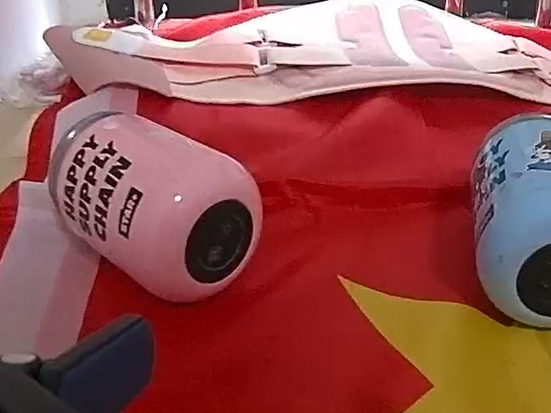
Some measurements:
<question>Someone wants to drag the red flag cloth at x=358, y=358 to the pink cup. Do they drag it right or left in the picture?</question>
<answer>left</answer>
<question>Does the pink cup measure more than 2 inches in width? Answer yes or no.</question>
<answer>yes</answer>
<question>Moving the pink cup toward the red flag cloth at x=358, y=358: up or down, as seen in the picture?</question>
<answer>down</answer>
